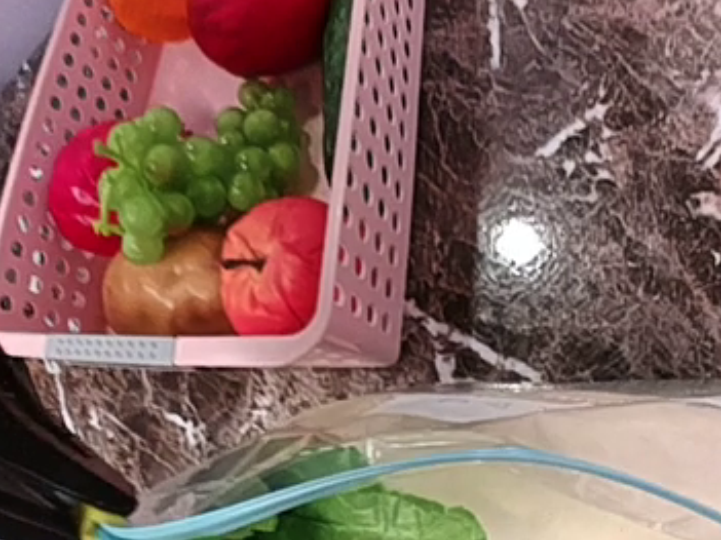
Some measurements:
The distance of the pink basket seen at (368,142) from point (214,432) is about 16.3 centimetres.
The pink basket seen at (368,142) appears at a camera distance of 27.6 centimetres.
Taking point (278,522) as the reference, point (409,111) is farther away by 16.3 centimetres.
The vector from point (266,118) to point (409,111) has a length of 7.0 centimetres.
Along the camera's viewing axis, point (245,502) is 13.8 centimetres out.
